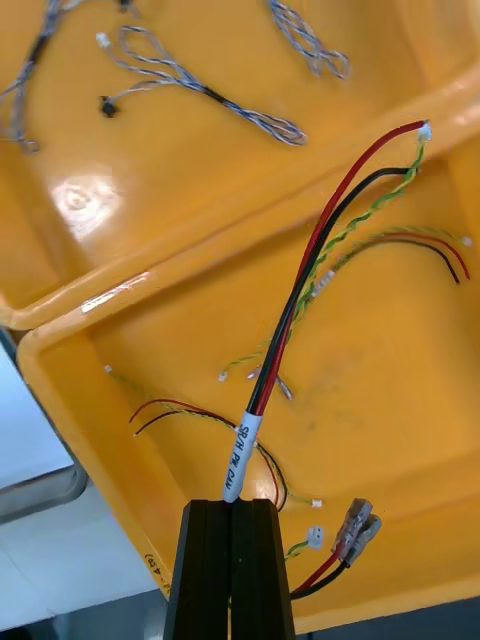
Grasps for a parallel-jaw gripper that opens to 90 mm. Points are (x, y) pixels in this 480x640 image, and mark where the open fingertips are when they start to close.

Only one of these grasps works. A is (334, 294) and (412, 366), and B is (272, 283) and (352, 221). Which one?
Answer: B

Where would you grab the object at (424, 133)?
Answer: [[281, 293], [368, 181]]

